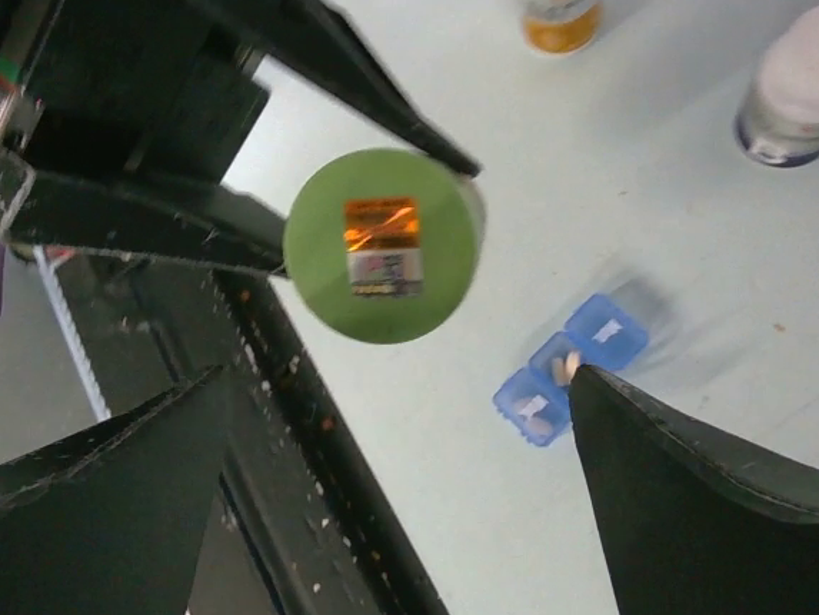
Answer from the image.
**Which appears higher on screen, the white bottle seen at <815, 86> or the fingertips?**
The white bottle seen at <815, 86>

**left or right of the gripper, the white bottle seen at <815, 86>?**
Right

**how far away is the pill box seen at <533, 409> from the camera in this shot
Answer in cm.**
Approximately 33.6 cm

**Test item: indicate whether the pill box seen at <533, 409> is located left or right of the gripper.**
Right

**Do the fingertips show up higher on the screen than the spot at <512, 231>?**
No

